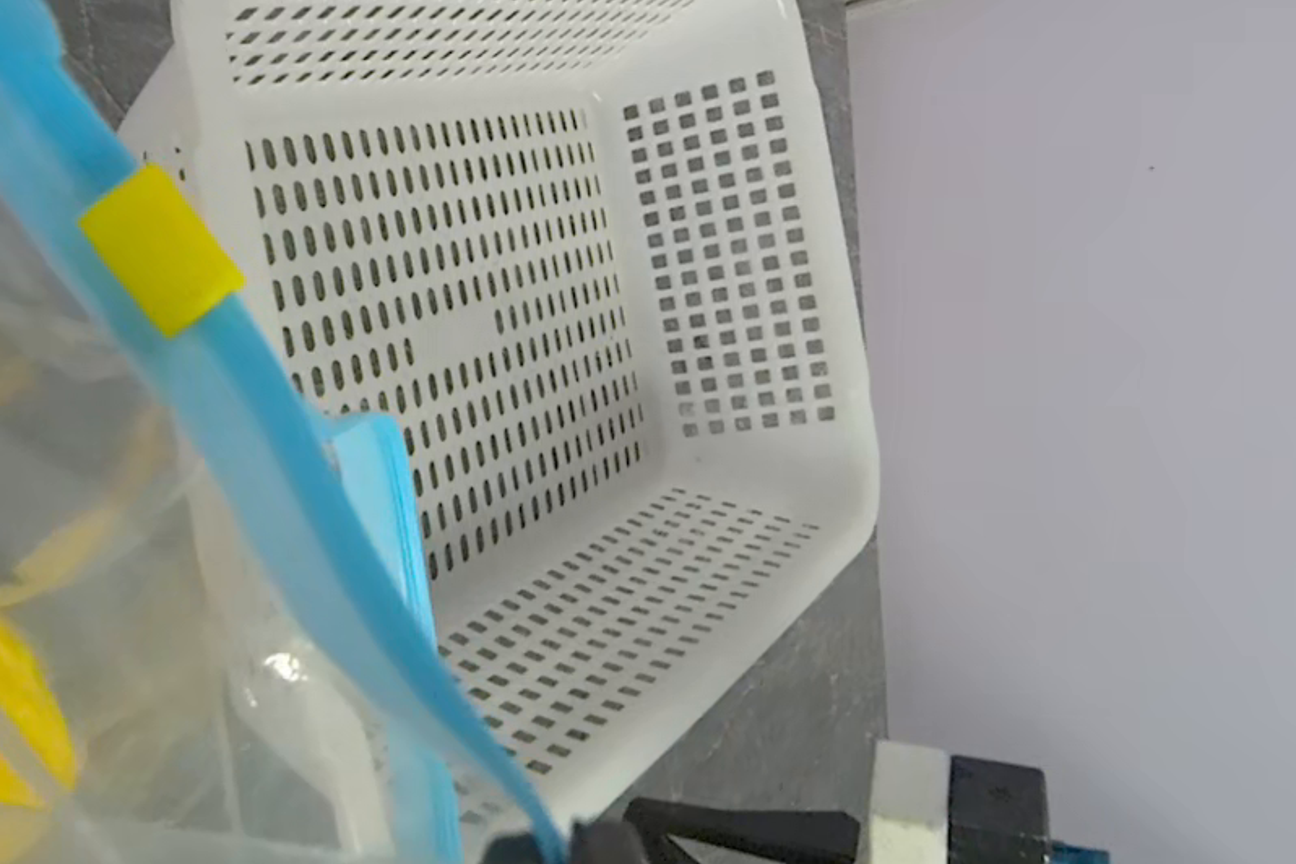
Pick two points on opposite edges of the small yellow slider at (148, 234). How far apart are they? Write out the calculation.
Real size ~ 1.3 cm
Edges: (115, 190), (207, 314)
Size in pixels = sqrt((207 - 115)**2 + (314 - 190)**2) = 154 px
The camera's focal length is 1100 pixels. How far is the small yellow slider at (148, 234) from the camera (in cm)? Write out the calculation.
Depth = focal length * real size / size in pixels = 1100 * 1.3 / 154 = 9.3 cm
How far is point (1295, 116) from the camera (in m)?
0.711
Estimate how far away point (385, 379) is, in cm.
42.8
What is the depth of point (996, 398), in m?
0.802
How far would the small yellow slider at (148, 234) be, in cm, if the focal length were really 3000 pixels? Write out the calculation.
Depth = focal length * real size / size in pixels = 3000 * 1.3 / 154 = 25.3 cm
